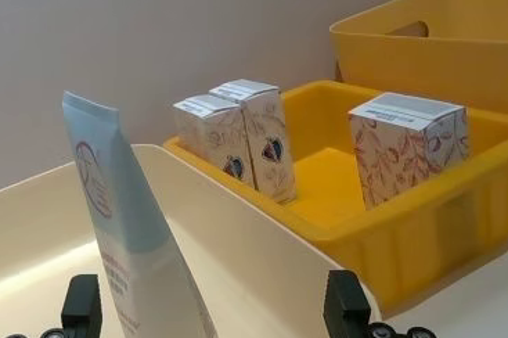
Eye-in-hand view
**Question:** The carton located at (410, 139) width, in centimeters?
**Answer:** 7.3 centimeters

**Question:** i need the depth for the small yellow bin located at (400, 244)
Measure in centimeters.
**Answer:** 31.1 centimeters

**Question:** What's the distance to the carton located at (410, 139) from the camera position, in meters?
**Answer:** 0.311 meters

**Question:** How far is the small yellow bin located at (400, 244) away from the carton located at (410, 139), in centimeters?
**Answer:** 6.0 centimeters

